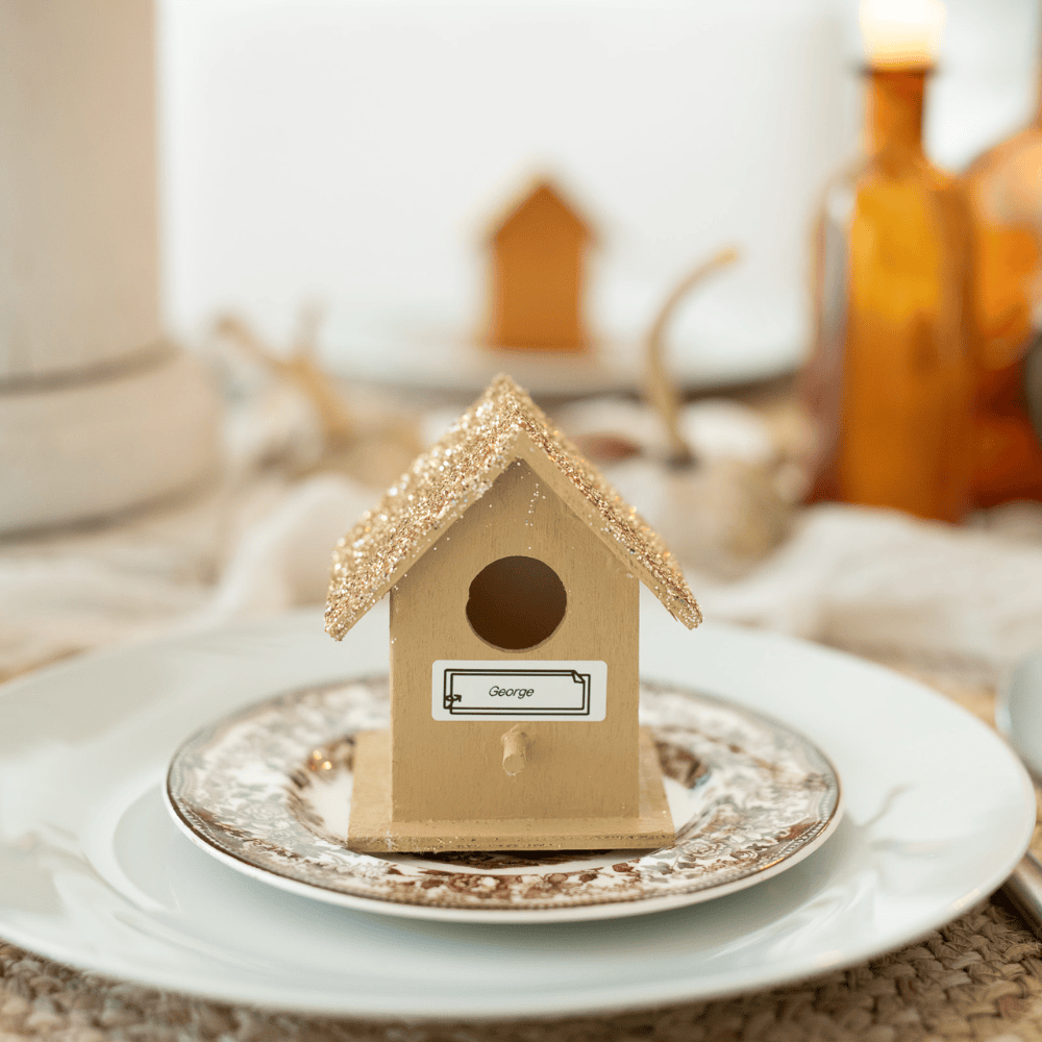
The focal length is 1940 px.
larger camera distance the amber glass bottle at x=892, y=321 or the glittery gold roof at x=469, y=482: The amber glass bottle.
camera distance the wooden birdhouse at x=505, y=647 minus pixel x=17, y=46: -215 millimeters.
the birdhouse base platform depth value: 445 millimeters.
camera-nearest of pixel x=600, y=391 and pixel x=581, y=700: Pixel x=581, y=700.
